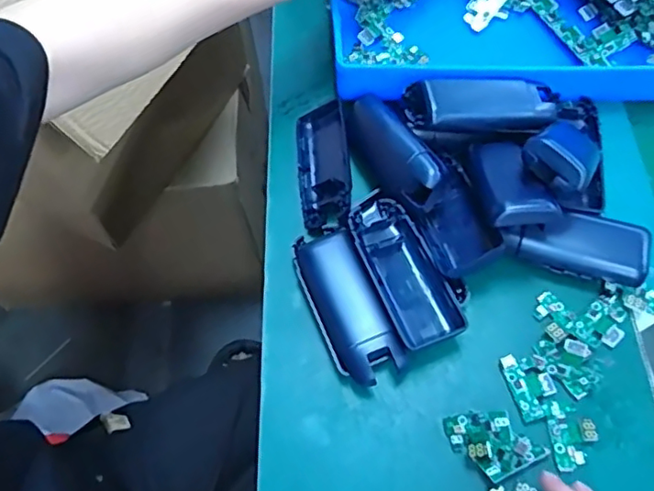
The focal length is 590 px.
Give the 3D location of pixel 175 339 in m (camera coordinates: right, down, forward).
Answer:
(-0.311, 0.191, 1.213)

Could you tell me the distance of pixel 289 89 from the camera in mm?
506

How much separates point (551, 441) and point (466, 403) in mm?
53

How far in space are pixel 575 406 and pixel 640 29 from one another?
0.326 metres

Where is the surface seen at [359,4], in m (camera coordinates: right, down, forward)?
(0.028, -0.209, 0.501)

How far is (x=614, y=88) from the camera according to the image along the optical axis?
0.477 meters

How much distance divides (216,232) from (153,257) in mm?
140

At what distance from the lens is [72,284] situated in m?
1.191

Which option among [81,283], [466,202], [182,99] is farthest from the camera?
[81,283]

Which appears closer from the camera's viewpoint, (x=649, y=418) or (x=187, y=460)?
(x=649, y=418)

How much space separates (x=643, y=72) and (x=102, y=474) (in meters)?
0.572

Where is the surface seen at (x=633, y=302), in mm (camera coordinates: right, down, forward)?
(202, 37, 404)

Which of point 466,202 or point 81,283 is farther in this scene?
point 81,283

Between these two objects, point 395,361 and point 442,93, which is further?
point 442,93

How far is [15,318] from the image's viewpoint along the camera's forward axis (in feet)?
3.935

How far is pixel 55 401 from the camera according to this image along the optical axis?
3.571 ft

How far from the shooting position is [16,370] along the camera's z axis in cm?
118.4

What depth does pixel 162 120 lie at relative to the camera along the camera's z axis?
0.773 metres

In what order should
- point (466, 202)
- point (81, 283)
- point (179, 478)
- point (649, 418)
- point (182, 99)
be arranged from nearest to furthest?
point (649, 418) < point (466, 202) < point (179, 478) < point (182, 99) < point (81, 283)

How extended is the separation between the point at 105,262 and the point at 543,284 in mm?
982

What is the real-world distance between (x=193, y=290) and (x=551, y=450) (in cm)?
93.9

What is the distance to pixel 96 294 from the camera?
3.981 ft

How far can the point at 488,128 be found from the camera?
1.445 ft
